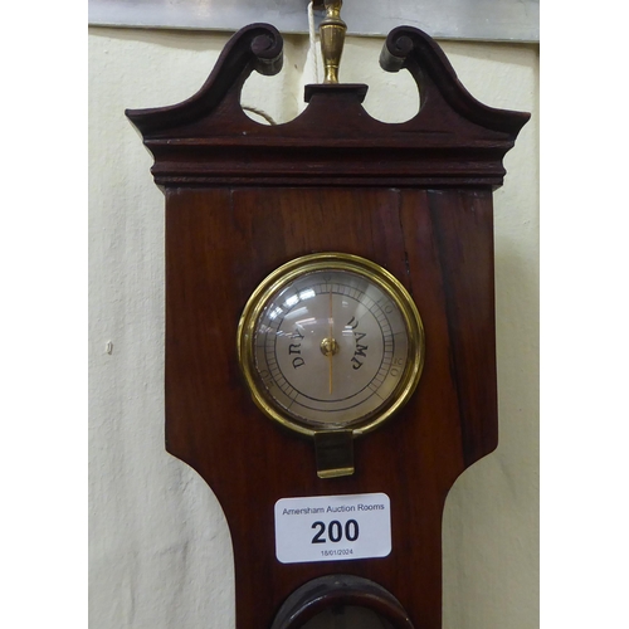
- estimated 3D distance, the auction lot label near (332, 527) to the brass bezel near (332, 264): 88 millimeters.
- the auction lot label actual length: 38 millimeters.
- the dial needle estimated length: 35 millimeters.
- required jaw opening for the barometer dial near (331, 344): 62 millimeters.
